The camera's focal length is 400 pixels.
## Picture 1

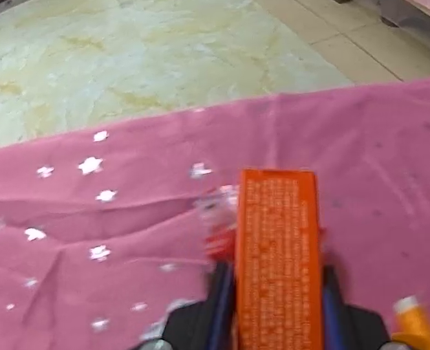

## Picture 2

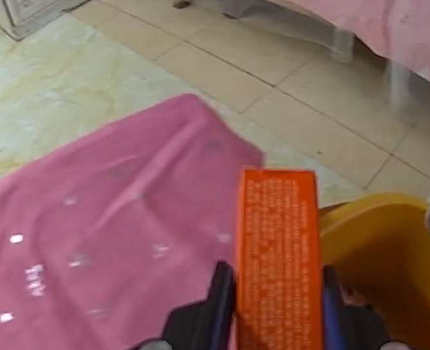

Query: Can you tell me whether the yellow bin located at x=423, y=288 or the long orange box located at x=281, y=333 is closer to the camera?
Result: long orange box
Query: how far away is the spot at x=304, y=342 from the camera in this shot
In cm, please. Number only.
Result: 9.7
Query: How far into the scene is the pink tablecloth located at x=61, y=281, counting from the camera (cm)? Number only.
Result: 23.9
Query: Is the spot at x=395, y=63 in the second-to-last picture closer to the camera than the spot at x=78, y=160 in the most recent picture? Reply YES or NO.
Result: NO
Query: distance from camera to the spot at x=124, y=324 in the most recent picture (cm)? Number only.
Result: 21.9
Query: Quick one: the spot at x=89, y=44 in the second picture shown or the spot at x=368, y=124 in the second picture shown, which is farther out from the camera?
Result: spot at x=89, y=44 in the second picture shown
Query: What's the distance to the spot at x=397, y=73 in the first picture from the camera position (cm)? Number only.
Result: 146.1
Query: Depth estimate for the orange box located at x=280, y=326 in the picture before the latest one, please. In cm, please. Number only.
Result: 10.0
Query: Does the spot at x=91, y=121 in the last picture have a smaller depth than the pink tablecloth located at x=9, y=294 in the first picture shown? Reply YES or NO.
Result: NO
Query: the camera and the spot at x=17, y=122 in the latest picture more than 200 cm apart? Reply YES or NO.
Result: NO
